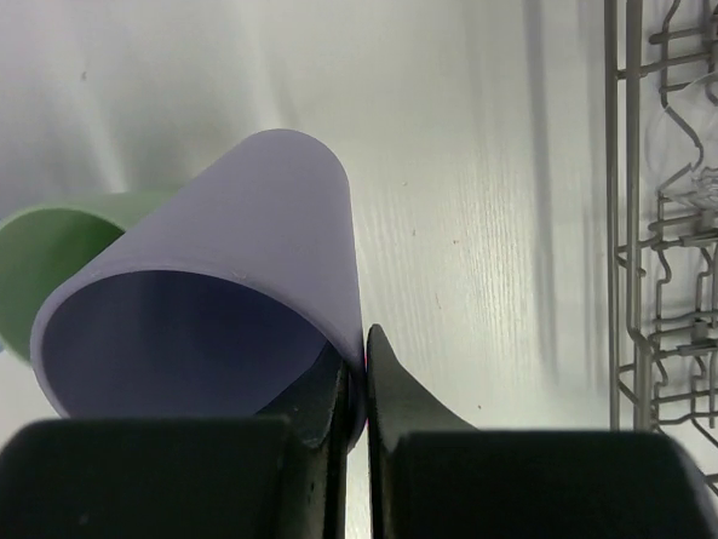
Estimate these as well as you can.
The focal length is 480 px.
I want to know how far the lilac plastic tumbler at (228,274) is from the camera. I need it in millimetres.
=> about 99 mm
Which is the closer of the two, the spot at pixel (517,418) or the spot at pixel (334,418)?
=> the spot at pixel (334,418)
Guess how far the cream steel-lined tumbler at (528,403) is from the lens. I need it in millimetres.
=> There isn't a cream steel-lined tumbler in this view.
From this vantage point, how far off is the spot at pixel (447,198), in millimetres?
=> about 318 mm
